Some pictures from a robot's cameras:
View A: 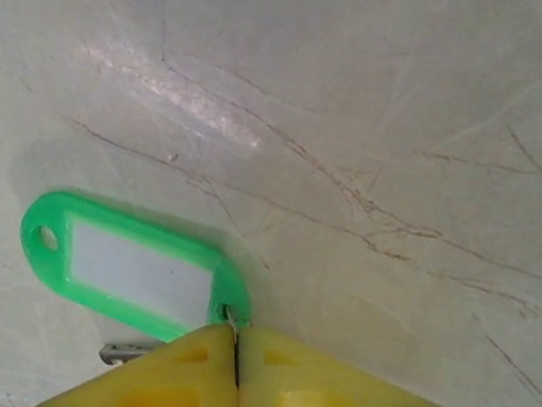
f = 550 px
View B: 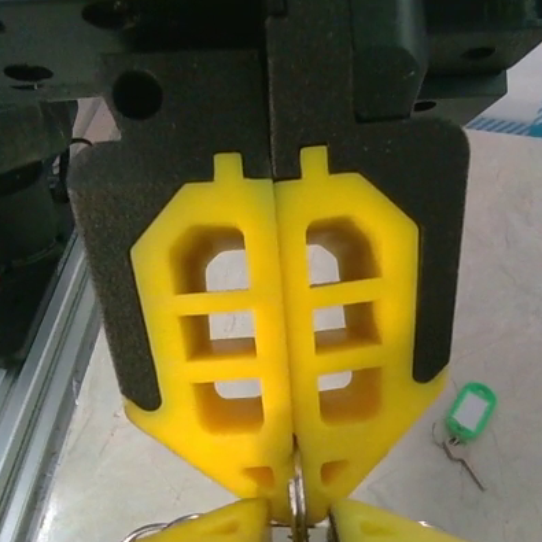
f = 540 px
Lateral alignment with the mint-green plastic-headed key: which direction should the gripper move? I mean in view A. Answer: Left
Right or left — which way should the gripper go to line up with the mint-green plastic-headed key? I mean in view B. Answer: Right
